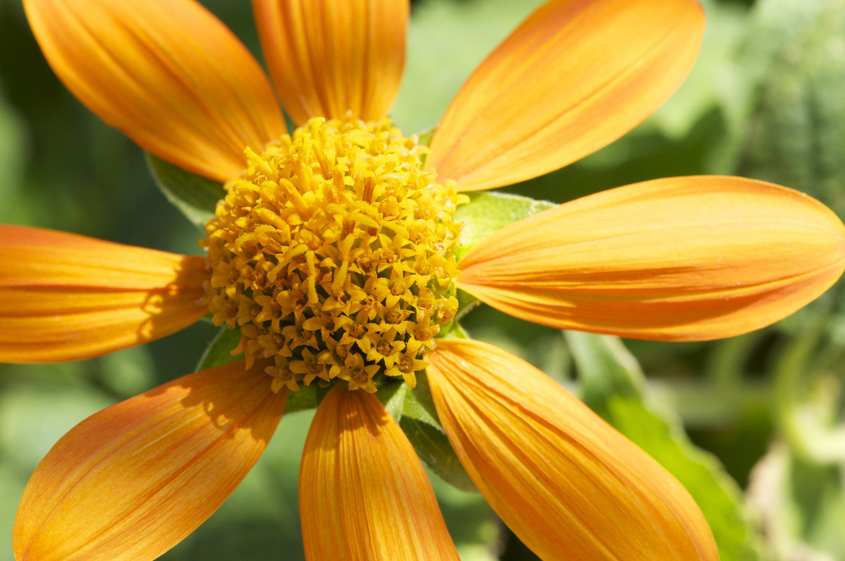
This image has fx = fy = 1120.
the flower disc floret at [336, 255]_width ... 19 mm
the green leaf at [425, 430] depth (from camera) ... 83 mm
